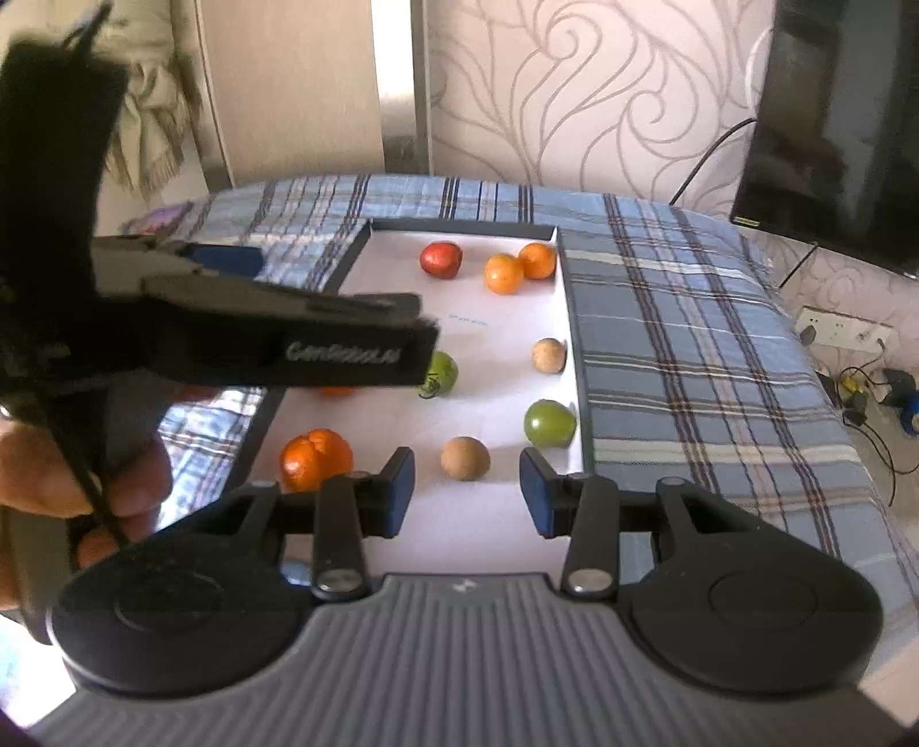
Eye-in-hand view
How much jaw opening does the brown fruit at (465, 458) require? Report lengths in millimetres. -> 26 mm
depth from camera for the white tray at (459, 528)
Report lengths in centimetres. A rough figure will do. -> 21 cm
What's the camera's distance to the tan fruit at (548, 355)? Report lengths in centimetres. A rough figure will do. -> 27 cm
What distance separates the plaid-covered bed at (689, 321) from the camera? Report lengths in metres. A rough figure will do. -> 0.33 m
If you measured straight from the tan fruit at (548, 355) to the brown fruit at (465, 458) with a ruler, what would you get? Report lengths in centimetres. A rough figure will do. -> 9 cm
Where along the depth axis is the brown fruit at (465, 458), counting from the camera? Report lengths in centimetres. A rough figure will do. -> 21 cm
